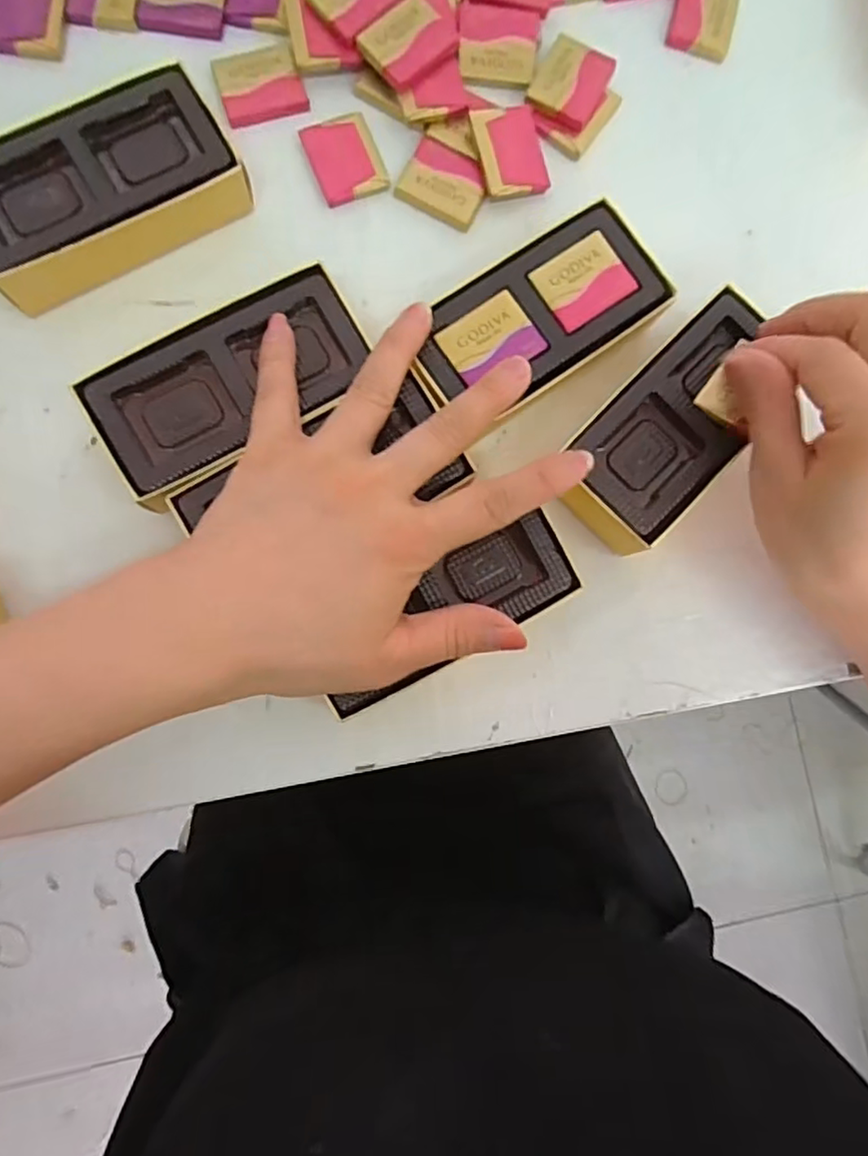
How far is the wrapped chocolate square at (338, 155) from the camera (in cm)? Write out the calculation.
Opposite edges: (328, 120), (360, 199)
Physical size ≈ 4.0 cm
Size in pixels = sqrt((360 - 328)^2 + (199 - 120)^2) = 85 px
Focal length ≈ 630 px
Distance from the camera = focal length * physical size / size in pixels = 630 * 4.0 / 85 = 29.6 cm
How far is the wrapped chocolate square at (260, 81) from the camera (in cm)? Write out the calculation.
Opposite edges: (219, 96), (299, 76)
Physical size ≈ 4.0 cm
Size in pixels = sqrt((299 - 219)^2 + (96 - 76)^2) = 82 px
Distance from the camera = focal length * physical size / size in pixels = 630 * 4.0 / 82 = 30.7 cm
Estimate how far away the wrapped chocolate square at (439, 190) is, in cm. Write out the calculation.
Opposite edges: (406, 164), (482, 203)
Physical size ≈ 4.0 cm
Size in pixels = sqrt((482 - 406)^2 + (203 - 164)^2) = 85 px
Distance from the camera = focal length * physical size / size in pixels = 630 * 4.0 / 85 = 29.6 cm
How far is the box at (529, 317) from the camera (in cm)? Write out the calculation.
Opposite edges: (426, 388), (641, 244)
Physical size ≈ 11.7 cm
Size in pixels = sqrt((641 - 426)^2 + (388 - 244)^2) = 259 px
Distance from the camera = focal length * physical size / size in pixels = 630 * 11.7 / 259 = 28.5 cm
